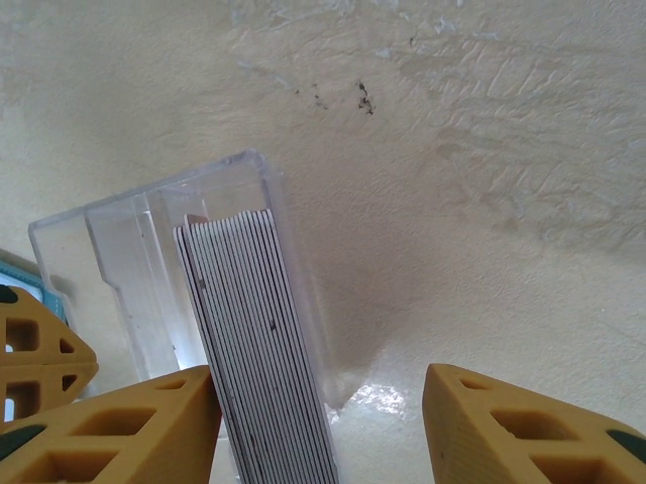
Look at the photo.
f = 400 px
what depth is the credit cards located at (263, 333) at
(Unit: cm)

7.8 cm

Report the point-to-point distance between the credit cards located at (263, 333) and pixel (453, 77). (Unit: cm)

10.7 cm

What's the camera depth reading for pixel (546, 92) in cm?

12.6 cm

Range to pixel (216, 119) in cm?

15.9 cm

Less than 30 cm between the lens and pixel (442, 77)?

Yes

Give the depth of pixel (428, 80) relative to the camera. (Unit: cm)

13.5 cm

